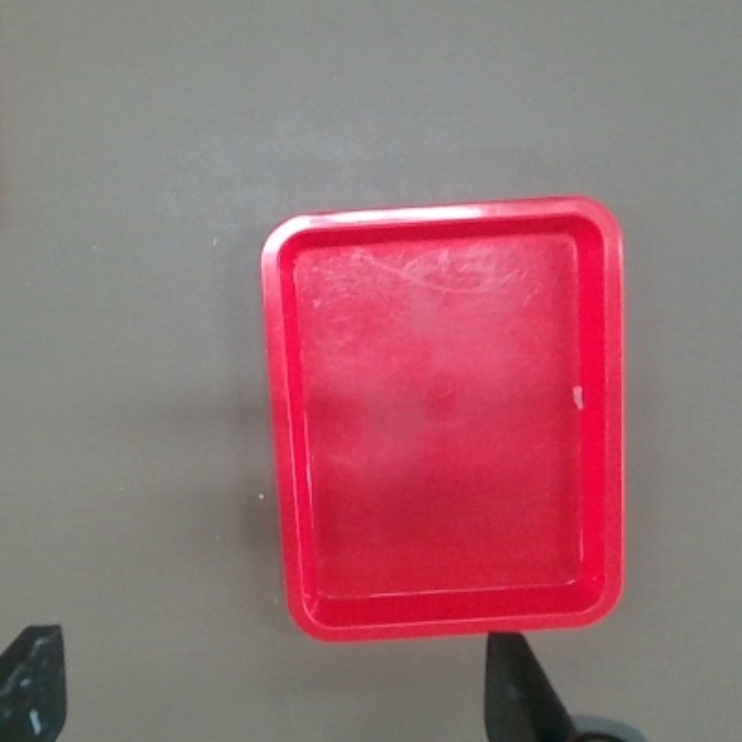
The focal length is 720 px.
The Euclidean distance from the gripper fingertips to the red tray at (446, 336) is 16.5in.
